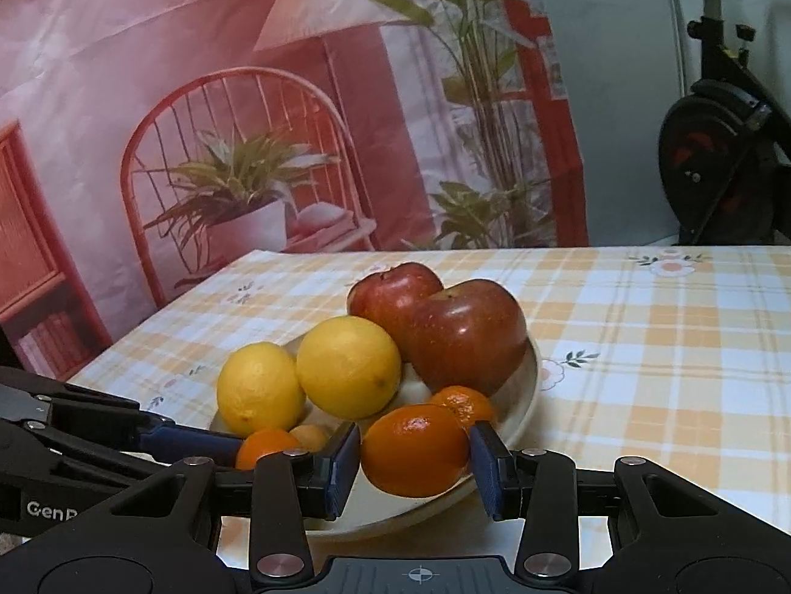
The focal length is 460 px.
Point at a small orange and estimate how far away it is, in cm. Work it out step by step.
Pixel: (471, 406)
Edge pixels: (443, 388), (495, 427)
Size in pixels = √((495 - 443)² + (427 - 388)²) = 65 px
Physical size ≈ 3.0 cm
Depth = focal length × physical size / size in pixels = 460 × 3.0 / 65 = 21.2 cm
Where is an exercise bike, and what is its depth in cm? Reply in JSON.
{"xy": [741, 176], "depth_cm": 89.6}
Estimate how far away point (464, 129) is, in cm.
82.0
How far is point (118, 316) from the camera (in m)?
0.681
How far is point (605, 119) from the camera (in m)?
1.257
